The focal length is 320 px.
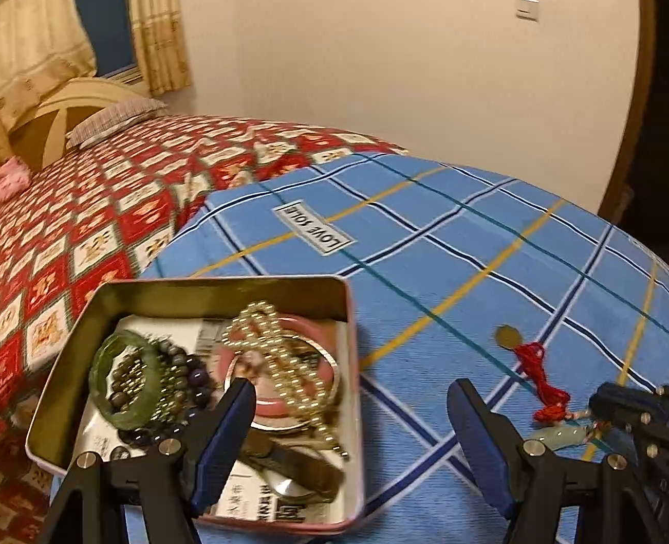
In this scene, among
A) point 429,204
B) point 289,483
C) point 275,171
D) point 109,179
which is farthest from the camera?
point 109,179

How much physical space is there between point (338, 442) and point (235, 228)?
239mm

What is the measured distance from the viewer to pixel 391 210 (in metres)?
0.345

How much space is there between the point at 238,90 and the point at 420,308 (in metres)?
2.519

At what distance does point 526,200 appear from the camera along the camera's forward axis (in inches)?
13.67

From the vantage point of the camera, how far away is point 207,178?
453mm

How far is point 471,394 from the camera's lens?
0.093m

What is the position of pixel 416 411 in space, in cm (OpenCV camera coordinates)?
(5.0, 8.4, 17.4)

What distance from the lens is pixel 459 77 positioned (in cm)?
106.9

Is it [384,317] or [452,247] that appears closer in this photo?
[384,317]

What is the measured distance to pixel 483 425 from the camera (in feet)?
0.254

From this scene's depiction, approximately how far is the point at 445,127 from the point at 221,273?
131.6cm

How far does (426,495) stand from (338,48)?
1.793 metres

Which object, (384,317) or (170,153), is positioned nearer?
(384,317)

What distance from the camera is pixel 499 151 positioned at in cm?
113.2

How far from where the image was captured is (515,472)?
0.058 metres

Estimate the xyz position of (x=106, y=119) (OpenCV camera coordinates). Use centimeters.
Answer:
(-128.8, -89.0, 128.4)

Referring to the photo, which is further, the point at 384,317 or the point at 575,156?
the point at 575,156

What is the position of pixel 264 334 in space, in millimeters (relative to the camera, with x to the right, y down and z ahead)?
(-44, 38, 190)

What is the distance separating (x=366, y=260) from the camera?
0.932 ft

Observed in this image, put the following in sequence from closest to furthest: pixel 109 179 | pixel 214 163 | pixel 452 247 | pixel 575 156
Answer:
pixel 452 247
pixel 214 163
pixel 109 179
pixel 575 156

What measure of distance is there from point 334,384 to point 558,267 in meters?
0.248

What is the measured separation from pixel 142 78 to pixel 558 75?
2293mm
